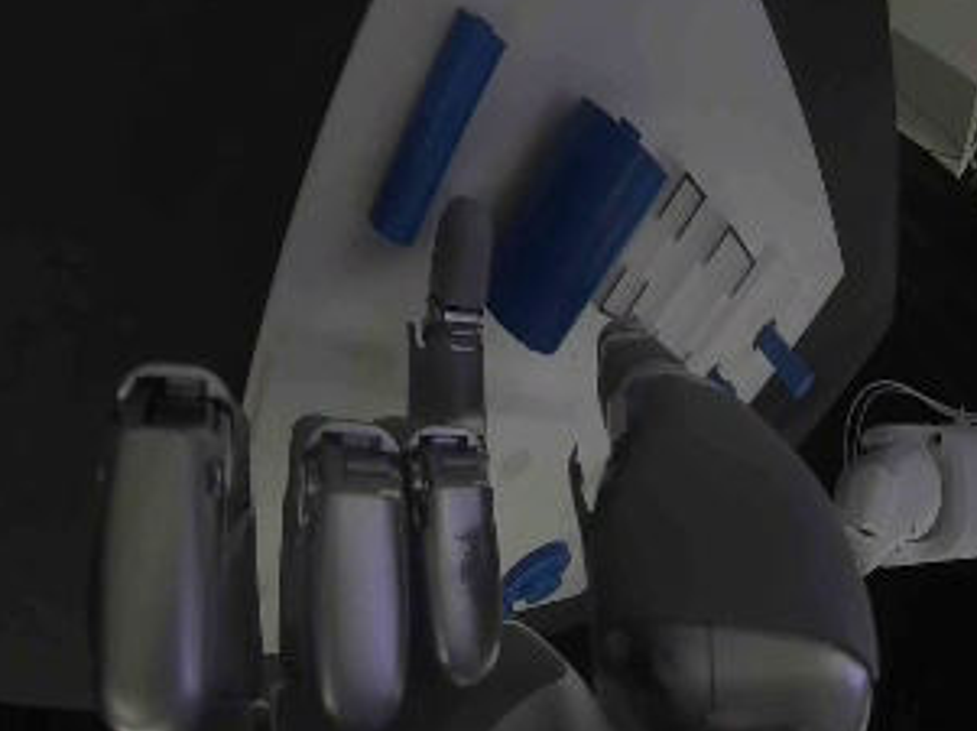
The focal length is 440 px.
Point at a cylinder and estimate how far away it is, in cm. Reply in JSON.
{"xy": [579, 212], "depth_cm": 11.8}
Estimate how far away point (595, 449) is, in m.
0.261
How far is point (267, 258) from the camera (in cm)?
11.7
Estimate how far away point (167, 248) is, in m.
0.101
